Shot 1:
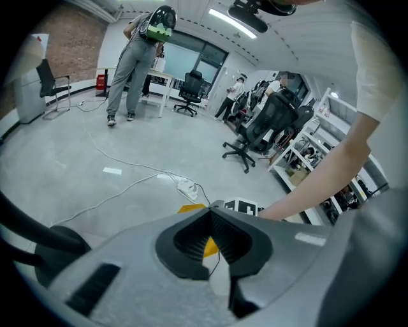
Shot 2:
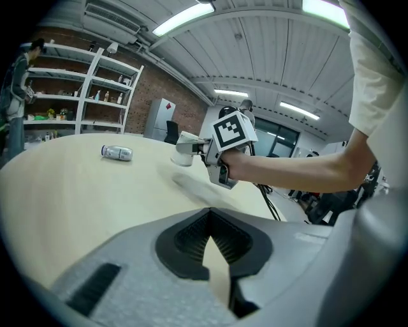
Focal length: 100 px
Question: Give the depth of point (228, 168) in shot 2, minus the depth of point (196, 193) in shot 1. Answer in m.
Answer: -0.51m

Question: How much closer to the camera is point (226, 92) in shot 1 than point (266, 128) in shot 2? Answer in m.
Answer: 0.95m

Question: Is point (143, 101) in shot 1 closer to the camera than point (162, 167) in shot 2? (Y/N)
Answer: N

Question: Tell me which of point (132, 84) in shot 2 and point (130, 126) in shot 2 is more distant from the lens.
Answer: point (130, 126) in shot 2

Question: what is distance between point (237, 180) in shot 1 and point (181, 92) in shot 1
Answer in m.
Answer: 2.44m

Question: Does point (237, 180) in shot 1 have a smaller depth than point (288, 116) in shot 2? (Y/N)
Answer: Y

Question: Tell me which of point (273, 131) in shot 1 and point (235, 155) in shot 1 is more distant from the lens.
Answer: point (235, 155) in shot 1

